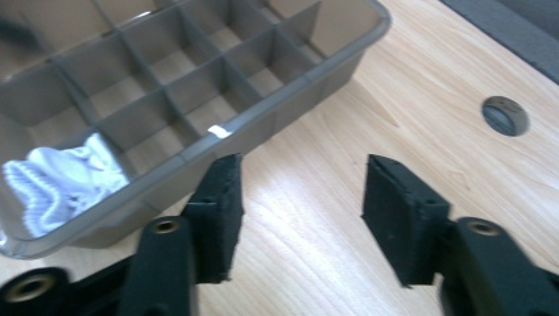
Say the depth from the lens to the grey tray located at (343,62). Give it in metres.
Maybe 0.218 m.
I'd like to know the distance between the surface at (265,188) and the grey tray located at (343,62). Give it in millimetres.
124 mm or so.
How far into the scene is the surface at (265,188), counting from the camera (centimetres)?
It's 25.7 cm away.
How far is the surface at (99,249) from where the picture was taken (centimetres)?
23.1 cm.
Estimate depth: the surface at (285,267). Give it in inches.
Somewhere near 9.1 in.
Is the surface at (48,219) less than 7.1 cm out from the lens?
No.
